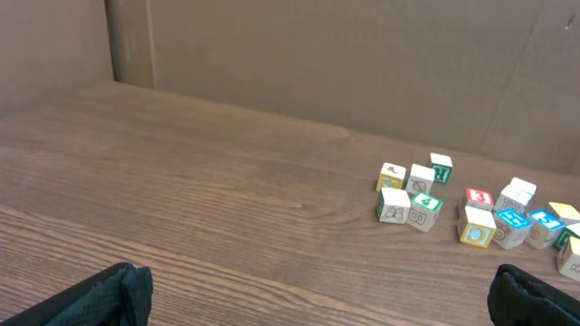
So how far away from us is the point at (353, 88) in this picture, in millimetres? 614 millimetres.
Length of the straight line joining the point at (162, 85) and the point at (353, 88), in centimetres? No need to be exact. 42 centimetres.
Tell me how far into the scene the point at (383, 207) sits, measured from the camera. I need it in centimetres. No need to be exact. 38 centimetres.
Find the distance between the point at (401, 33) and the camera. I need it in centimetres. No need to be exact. 54 centimetres.
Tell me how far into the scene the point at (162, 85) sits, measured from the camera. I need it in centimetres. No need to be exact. 77 centimetres.
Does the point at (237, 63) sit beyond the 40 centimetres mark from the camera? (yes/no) Yes.
